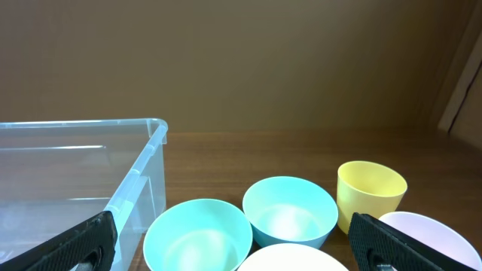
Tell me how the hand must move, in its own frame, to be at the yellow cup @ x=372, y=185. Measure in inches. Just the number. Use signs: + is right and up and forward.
[+7.3, -5.3, +8.2]
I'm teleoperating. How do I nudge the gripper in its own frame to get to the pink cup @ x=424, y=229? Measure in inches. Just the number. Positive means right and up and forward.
[+7.2, -4.5, +4.3]
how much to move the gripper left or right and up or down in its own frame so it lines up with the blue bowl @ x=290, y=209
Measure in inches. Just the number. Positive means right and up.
[+3.0, -7.2]
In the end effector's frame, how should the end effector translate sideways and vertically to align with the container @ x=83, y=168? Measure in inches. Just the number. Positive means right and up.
[-9.3, -5.0]
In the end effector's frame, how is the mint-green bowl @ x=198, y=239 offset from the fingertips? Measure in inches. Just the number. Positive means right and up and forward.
[-2.1, -7.3, +6.3]
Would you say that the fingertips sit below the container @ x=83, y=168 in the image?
yes
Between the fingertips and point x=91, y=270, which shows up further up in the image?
the fingertips
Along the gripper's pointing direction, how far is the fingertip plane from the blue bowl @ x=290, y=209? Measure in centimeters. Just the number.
21.5
